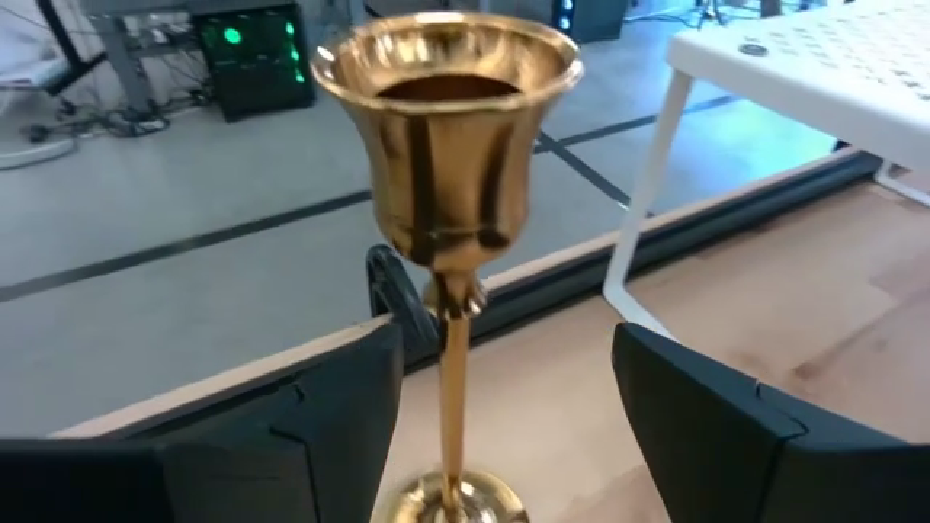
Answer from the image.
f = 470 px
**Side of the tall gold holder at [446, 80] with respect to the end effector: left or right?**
left

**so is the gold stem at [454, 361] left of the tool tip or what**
yep

